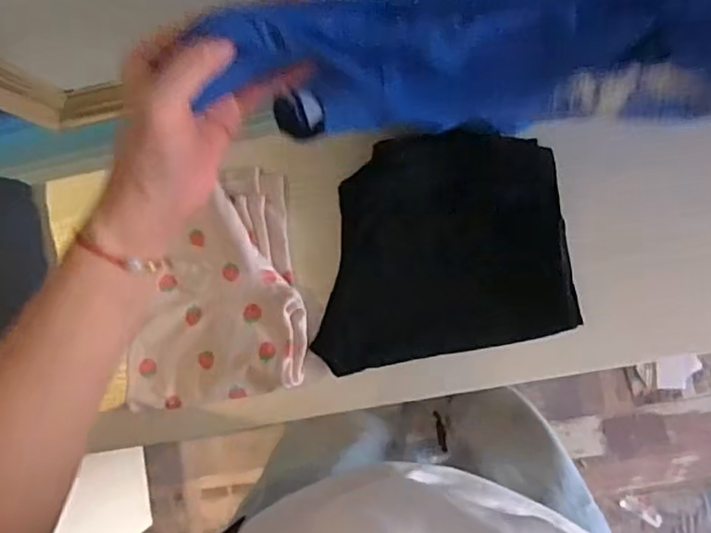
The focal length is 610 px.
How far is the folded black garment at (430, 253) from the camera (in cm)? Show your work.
Edges: (320, 321), (583, 321)
Real size ≈ 27.4 cm
Size in the image = 583 − 320 = 263 px
Distance = focal length × real size / size in the image = 610 × 27.4 / 263 = 63.6 cm
